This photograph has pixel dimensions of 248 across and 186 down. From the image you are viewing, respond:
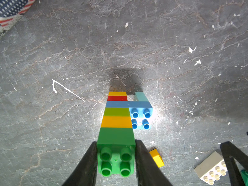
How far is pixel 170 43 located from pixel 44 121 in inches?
10.68

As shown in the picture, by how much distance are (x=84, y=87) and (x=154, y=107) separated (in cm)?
13.6

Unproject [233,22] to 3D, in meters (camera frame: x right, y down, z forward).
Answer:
(0.166, -0.101, 0.166)

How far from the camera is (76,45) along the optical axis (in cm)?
16.1

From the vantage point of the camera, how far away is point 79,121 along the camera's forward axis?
8.14 inches

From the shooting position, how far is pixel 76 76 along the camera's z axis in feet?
0.582

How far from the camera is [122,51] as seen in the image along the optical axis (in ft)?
0.555

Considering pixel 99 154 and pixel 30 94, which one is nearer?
pixel 99 154

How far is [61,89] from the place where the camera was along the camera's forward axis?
184 mm

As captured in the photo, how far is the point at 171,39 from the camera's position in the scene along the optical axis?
168mm

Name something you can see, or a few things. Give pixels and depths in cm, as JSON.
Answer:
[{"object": "lego tower", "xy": [116, 120], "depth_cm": 10.7}]

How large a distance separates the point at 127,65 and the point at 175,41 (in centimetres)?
8.3

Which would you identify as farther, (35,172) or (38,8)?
(35,172)

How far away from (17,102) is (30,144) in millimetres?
94

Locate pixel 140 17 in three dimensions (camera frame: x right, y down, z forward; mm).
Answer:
(24, -106, 155)

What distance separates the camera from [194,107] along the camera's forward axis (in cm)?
21.0

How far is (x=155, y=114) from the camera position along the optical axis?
21.1 centimetres
